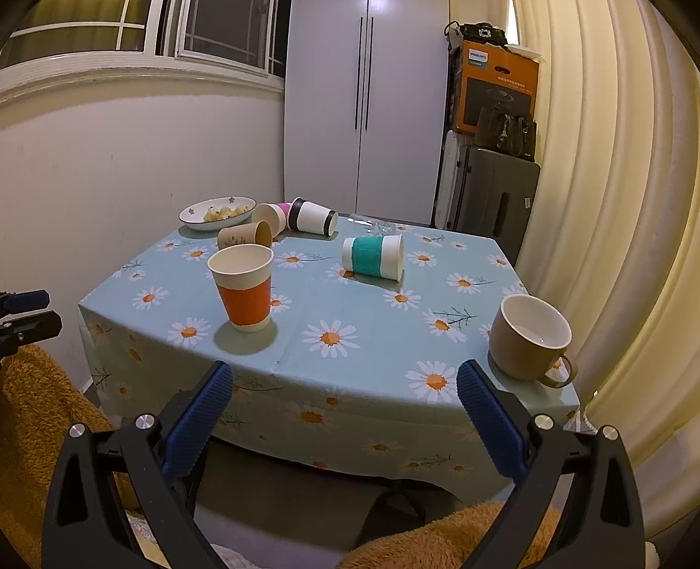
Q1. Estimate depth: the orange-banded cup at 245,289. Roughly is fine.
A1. 29 centimetres

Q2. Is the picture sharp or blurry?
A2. Mostly sharp

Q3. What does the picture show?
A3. A gripper faces a table with a floral cloth, holding several paper cups, a mug and a bowl, with a cabinet and curtains behind.

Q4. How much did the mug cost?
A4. Can't tell from the photo

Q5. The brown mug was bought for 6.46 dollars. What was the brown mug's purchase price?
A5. The brown mug was bought for 6.46 dollars.

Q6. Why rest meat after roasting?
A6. Resting lets the juices settle so the meat stays moist when cut.

